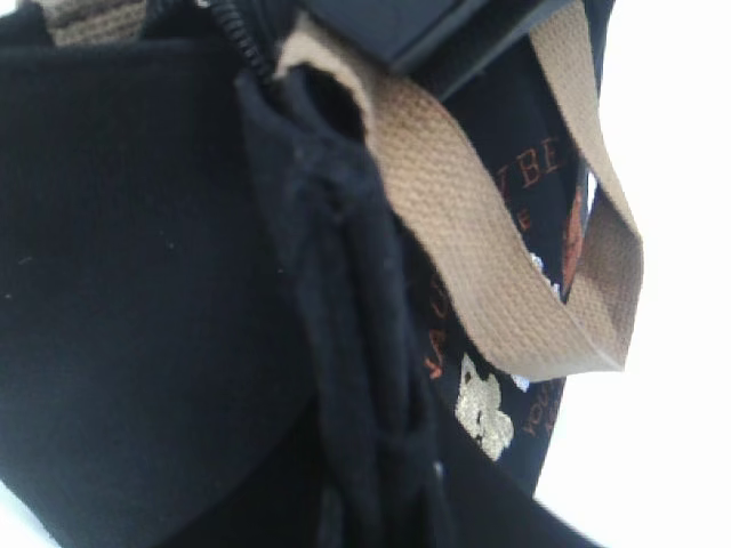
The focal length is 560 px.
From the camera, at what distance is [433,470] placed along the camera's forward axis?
0.078 m

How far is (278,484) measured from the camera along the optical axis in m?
0.074

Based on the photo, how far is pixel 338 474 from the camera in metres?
0.077

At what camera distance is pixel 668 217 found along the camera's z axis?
272mm

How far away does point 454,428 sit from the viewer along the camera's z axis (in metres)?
0.091

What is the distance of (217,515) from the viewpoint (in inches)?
2.63

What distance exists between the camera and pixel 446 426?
9.1cm
